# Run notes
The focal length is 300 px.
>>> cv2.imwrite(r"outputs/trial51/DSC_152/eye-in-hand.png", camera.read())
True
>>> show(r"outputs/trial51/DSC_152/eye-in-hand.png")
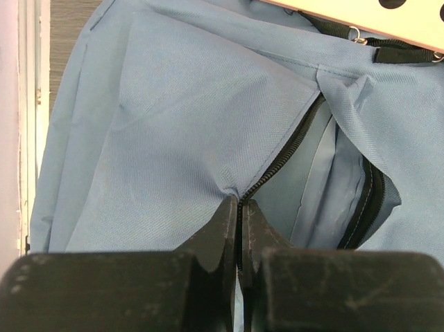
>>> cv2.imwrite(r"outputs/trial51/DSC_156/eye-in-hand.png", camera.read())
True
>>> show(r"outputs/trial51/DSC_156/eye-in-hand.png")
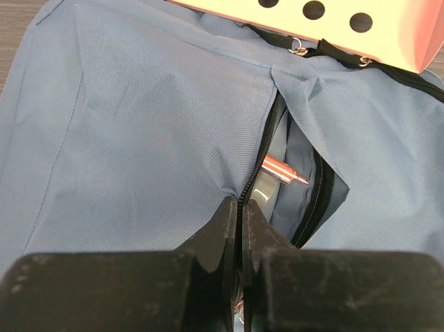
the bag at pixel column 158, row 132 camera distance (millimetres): 230
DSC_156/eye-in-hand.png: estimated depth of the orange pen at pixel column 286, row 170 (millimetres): 233
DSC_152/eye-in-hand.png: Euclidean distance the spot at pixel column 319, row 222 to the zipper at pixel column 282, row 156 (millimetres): 84
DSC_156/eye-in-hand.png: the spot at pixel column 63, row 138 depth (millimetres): 238
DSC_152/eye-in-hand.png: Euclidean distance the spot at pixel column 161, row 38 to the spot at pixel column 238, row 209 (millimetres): 146
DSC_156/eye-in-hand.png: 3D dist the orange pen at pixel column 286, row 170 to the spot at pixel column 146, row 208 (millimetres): 111
